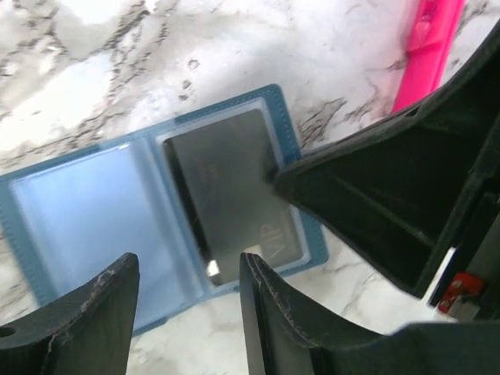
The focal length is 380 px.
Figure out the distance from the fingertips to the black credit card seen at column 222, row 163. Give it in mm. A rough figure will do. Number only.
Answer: 67
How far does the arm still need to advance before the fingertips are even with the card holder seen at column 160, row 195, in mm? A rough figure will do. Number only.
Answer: 53
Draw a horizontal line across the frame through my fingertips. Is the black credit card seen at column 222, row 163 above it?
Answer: yes
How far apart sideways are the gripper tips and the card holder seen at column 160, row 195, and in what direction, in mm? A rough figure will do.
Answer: left by 18
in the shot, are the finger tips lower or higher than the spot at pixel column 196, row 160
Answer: lower
